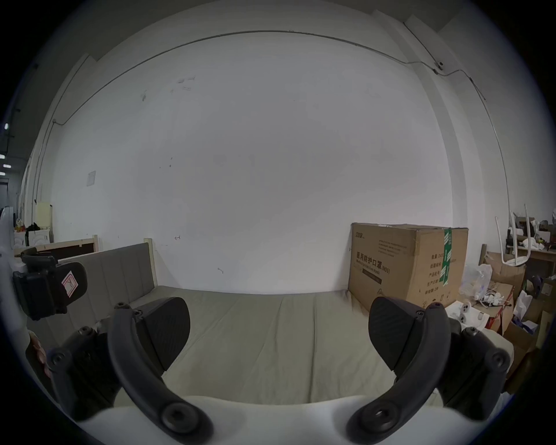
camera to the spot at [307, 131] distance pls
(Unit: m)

1.057

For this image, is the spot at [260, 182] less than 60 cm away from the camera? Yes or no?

No

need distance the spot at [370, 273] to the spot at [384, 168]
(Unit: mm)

821

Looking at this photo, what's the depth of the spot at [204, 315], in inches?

29.5

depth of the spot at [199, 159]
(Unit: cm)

104.3

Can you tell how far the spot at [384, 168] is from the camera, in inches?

42.4

